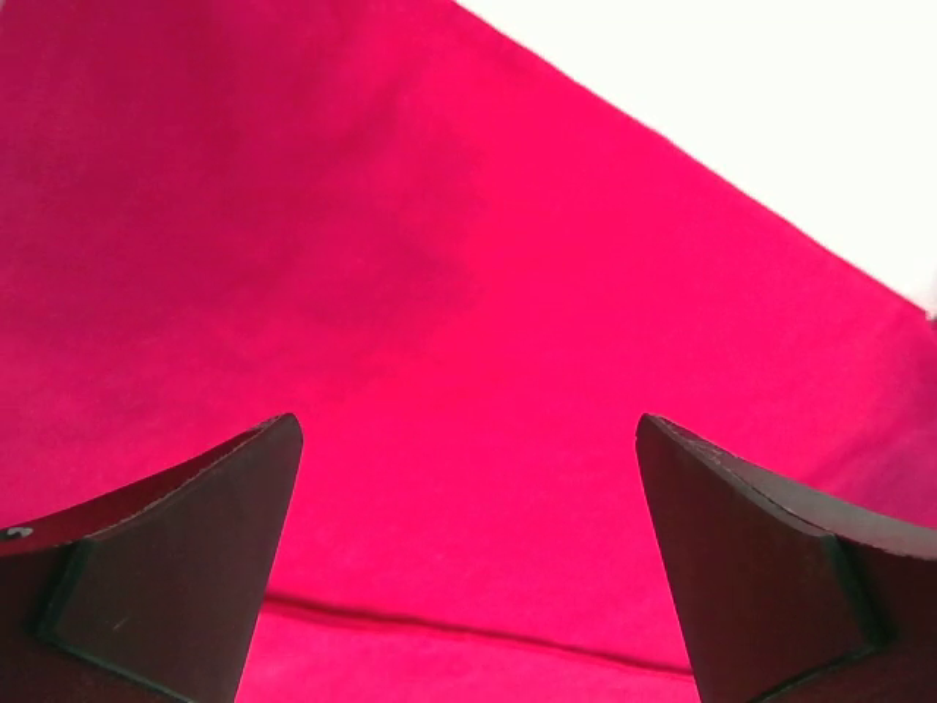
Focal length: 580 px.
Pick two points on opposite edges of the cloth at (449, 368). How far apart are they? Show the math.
Physical size ≈ 22.7 cm
Edge pixels: (403, 616), (511, 41)
Size in the image = √((511 − 403)² + (616 − 41)²) = 585 px
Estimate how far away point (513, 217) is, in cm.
21.2
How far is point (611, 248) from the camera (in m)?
0.230
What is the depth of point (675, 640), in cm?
31.6
